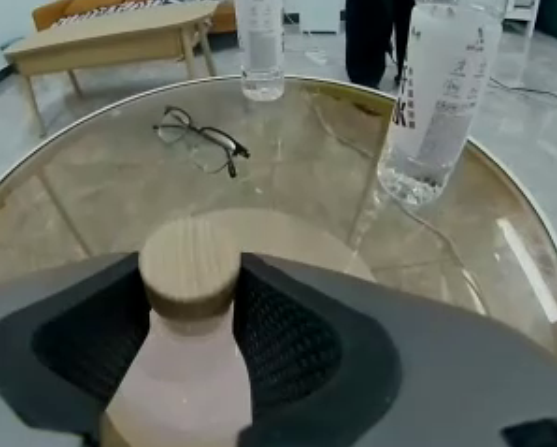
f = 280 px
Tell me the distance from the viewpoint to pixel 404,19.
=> 0.982 m.
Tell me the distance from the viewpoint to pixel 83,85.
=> 1.415 m.
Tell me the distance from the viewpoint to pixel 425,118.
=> 0.191 m.
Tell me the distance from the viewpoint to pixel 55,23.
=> 1.305 m.
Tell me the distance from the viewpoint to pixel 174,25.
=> 0.690 m.
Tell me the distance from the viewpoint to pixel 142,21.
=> 0.741 m.
